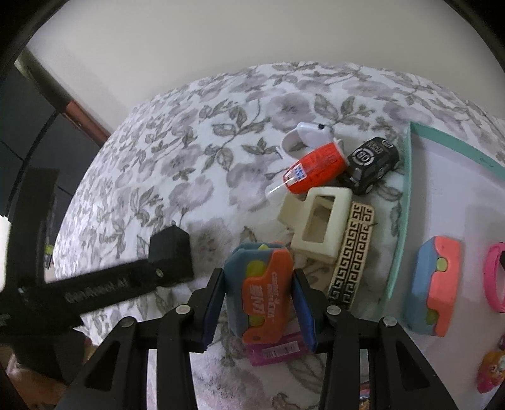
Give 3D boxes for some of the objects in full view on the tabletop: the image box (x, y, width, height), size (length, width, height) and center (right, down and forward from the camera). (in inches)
beige plastic part: [278, 187, 74, 77]; [2.1, 1.8, 1.1]; [1.8, 0.6, 5.4] in

